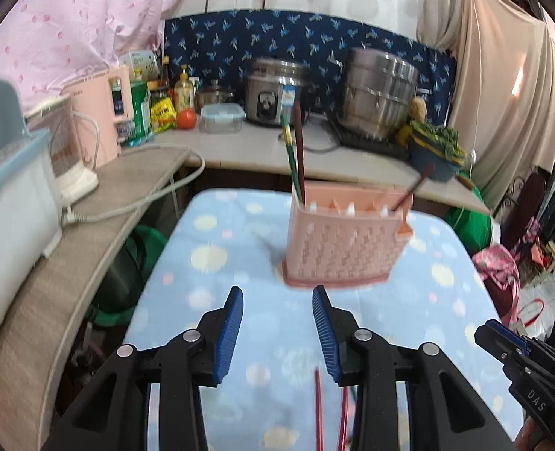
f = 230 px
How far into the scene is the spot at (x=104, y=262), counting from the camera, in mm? 257mm
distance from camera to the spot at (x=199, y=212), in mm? 466mm
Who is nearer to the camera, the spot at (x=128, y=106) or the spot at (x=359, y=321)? the spot at (x=359, y=321)
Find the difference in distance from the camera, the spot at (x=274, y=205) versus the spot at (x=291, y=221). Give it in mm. 209mm
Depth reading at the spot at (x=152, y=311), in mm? 283mm
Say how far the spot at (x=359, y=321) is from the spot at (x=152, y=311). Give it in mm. 303mm
